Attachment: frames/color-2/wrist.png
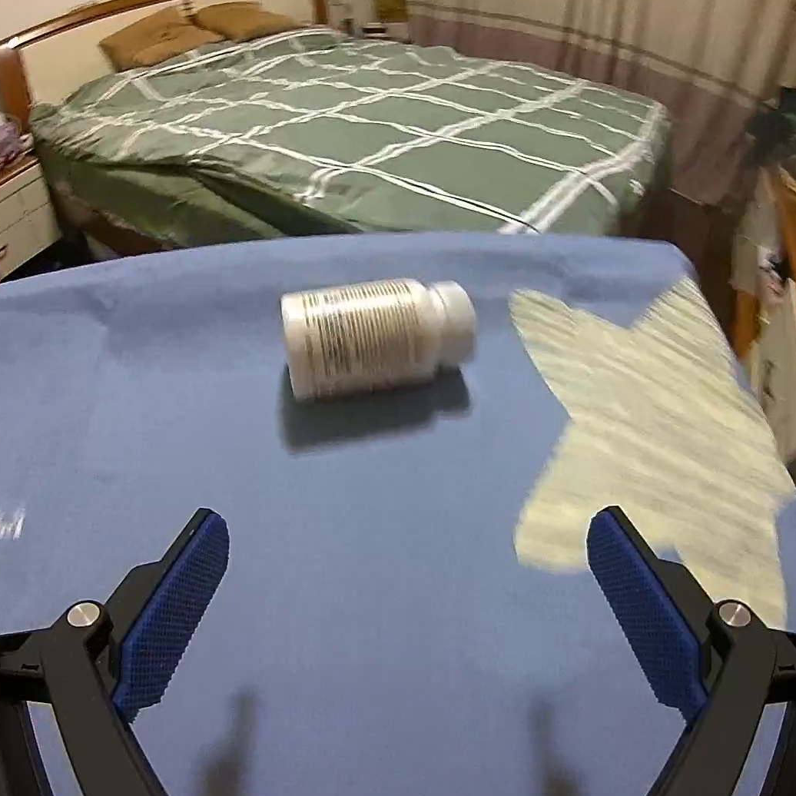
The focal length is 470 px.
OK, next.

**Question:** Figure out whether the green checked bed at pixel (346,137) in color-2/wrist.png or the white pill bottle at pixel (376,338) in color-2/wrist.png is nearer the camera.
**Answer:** the white pill bottle

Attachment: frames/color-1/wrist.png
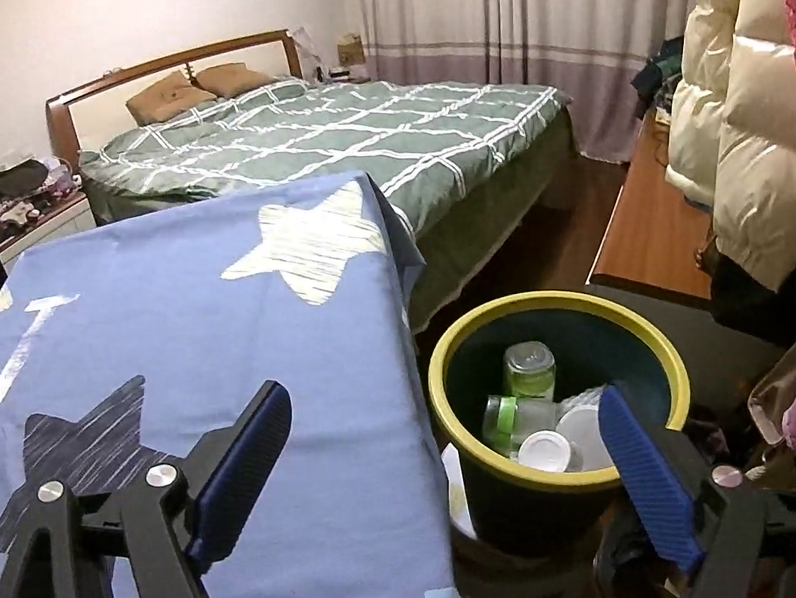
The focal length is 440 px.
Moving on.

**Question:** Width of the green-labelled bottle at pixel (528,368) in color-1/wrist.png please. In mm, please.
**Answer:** roughly 54 mm

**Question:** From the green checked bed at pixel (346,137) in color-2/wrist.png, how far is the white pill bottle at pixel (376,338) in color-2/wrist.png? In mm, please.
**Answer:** roughly 909 mm

